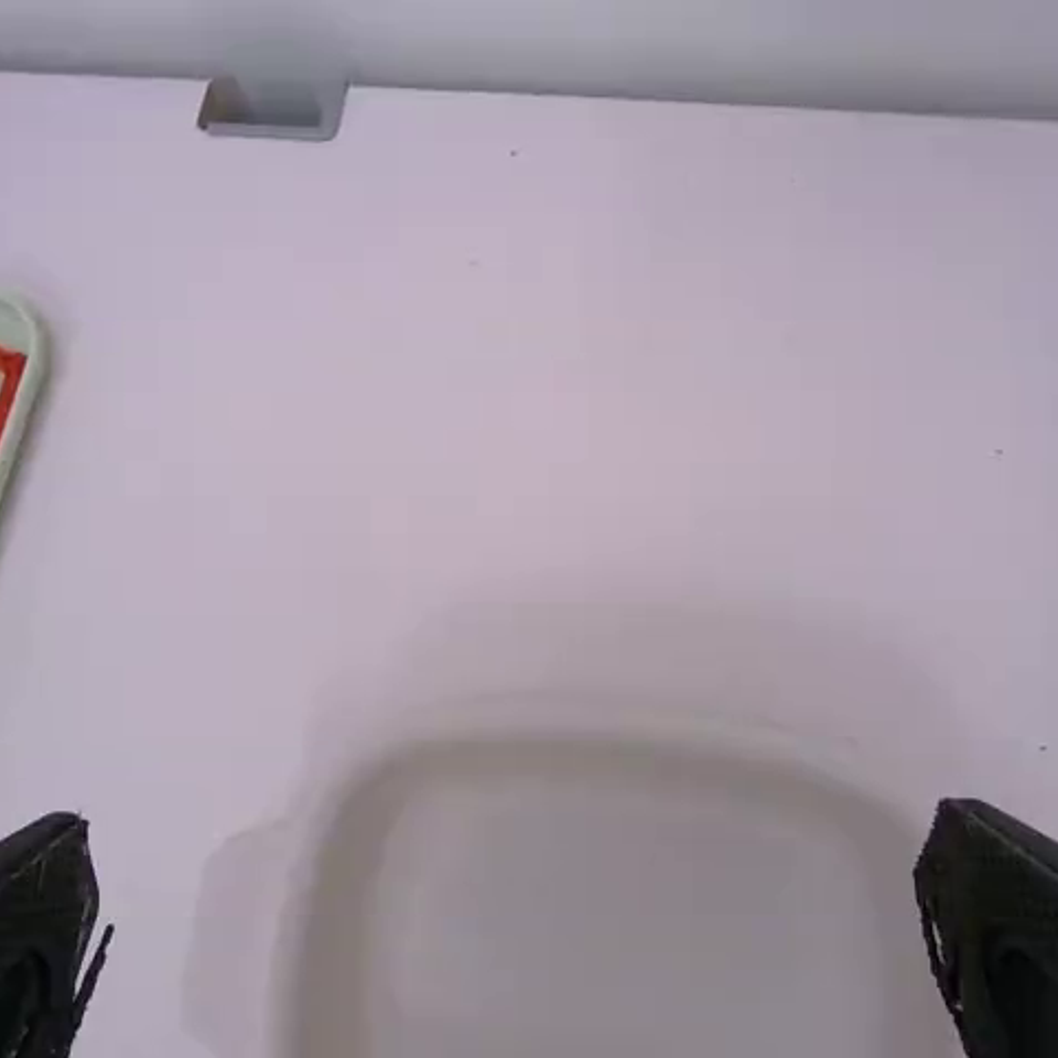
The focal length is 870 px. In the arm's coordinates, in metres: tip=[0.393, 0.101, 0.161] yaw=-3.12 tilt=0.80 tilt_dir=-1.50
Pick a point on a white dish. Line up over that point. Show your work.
White dish: pixel (616, 884)
Going straight down, the gripper lands at: (549, 850)
Error right in the picture ~ 0.021 m
Error up in the picture ~ -0.010 m
Picture right, in the arm's axes = (cos(yaw), sin(yaw)) = (cos(-3.12), sin(-3.12)) = (-1.000, -0.022)
Picture up, in the arm's axes = (-sin(yaw), cos(yaw)) = (0.022, -1.000)
Move = error right * picture right + error up * picture up = 0.021 * (-1.000, -0.022) + (-0.010) * (0.022, -1.000) = (-0.021, 0.010) m
Goal = tip + move = (0.393, 0.101) + (-0.021, 0.010) = (0.372, 0.111) m
Distance to move = sqrt((-0.021)**2 + 0.010**2) = 0.023 m
Lined up to begin with (within 0.02 m)? 0.023 >= 0.02, so no
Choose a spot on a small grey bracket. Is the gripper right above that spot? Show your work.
Small grey bracket: pixel (274, 106)
Going straight down, the gripper lands at: (549, 850)
Error right in the picture ~ -0.119 m
Error up in the picture ~ 0.324 m
Picture right, in the arm's axes = (cos(yaw), sin(yaw)) = (cos(-3.12), sin(-3.12)) = (-1.000, -0.022)
Picture up, in the arm's axes = (-sin(yaw), cos(yaw)) = (0.022, -1.000)
Move = error right * picture right + error up * picture up = -0.119 * (-1.000, -0.022) + 0.324 * (0.022, -1.000) = (0.126, -0.321) m
Goal = tip + move = (0.393, 0.101) + (0.126, -0.321) = (0.519, -0.220) m
Distance to move = sqrt(0.126**2 + (-0.321)**2) = 0.345 m
Lined up (within 0.02 m)? 0.345 >= 0.02, so no
